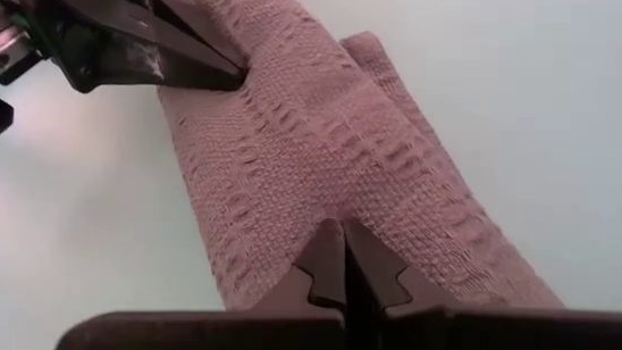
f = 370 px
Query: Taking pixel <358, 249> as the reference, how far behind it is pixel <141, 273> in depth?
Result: 0.083m
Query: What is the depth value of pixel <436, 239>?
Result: 0.108m
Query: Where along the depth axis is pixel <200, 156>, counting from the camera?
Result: 0.150m
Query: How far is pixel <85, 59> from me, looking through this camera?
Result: 0.160m
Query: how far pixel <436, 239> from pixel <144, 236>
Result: 0.135m
